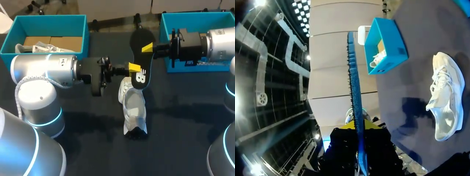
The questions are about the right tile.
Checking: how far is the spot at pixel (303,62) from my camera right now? Approximately 5.61 m
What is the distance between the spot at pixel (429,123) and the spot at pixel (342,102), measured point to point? Approximately 1.56 m
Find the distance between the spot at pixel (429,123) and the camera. Approximately 0.26 m
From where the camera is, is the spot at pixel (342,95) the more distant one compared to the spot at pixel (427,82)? Yep
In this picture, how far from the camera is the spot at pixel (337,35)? Approximately 1.72 m
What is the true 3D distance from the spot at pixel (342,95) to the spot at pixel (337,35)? Approximately 1.31 m
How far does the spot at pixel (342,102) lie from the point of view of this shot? Approximately 1.72 m
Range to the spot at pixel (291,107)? Approximately 4.53 m
